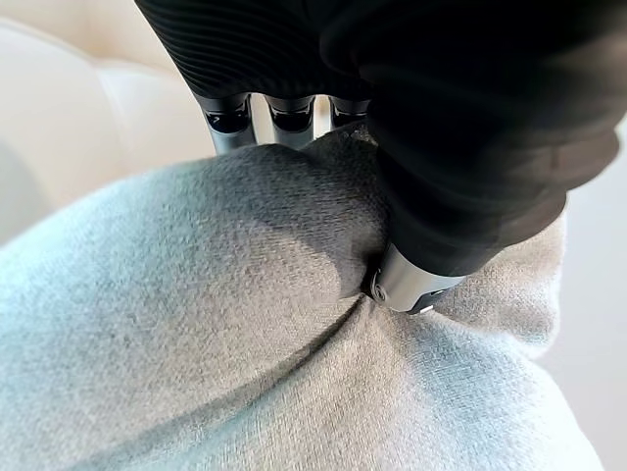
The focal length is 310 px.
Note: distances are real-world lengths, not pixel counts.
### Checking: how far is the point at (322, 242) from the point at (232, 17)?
Approx. 2.0 inches.

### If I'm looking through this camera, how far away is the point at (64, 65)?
Approx. 11.5 inches.

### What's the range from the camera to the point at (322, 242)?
Approx. 3.0 inches.

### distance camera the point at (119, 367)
Approx. 3.1 inches.

